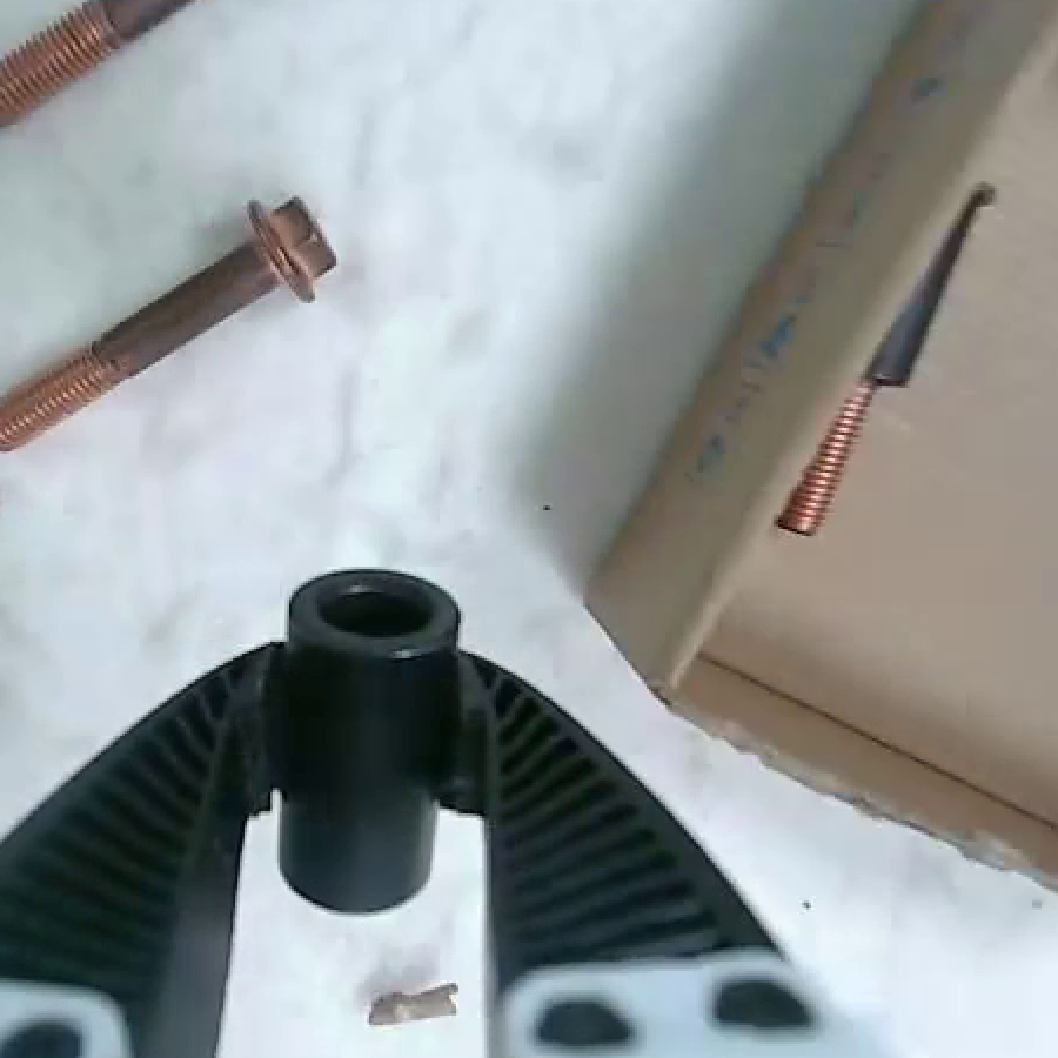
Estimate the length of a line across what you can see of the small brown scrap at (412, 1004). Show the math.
Real size ~ 1.8 cm
Endpoints: (370, 1012), (454, 998)
Apparent size = sqrt((454 - 370)**2 + (1012 - 998)**2) = 85 px
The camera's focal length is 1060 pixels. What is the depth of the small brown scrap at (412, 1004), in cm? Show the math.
Distance = focal length * real size / apparent size = 1060 * 1.8 / 85 = 22.4 cm
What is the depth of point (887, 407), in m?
0.209
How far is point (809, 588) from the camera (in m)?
0.217
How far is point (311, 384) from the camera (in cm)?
20.5
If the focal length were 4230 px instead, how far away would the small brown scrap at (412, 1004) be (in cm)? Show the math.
Distance = focal length * real size / apparent size = 4230 * 1.8 / 85 = 89.6 cm
